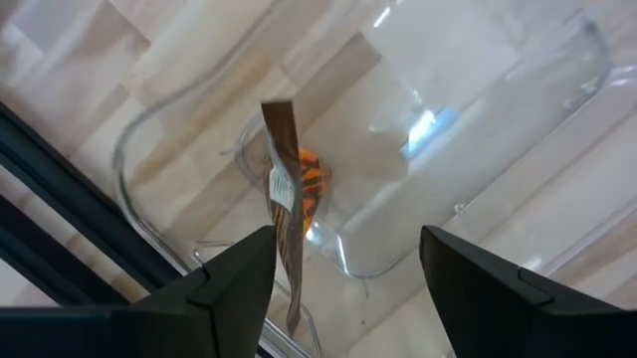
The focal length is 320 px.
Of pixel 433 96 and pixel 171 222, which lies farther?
pixel 171 222

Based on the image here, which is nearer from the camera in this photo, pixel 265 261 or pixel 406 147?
pixel 265 261

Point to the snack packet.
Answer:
(290, 200)

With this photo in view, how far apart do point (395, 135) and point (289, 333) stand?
0.17 metres

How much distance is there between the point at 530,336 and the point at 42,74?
0.953 ft

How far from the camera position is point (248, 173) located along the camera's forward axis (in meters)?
0.22

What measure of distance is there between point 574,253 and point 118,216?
0.33 meters

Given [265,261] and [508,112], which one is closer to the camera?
[265,261]

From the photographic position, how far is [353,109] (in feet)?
0.70

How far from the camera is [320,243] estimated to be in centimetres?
23.3

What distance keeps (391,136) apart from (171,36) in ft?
0.52

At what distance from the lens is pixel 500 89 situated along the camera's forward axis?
0.686 feet

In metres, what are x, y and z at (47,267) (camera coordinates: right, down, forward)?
(-0.189, 0.059, 0.221)

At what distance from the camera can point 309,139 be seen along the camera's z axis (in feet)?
0.72

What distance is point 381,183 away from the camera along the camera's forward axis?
0.22 metres

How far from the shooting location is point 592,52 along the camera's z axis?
0.20m

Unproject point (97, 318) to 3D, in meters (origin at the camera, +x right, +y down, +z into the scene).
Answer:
(-0.024, 0.015, 0.035)

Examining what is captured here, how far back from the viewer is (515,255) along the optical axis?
0.763ft
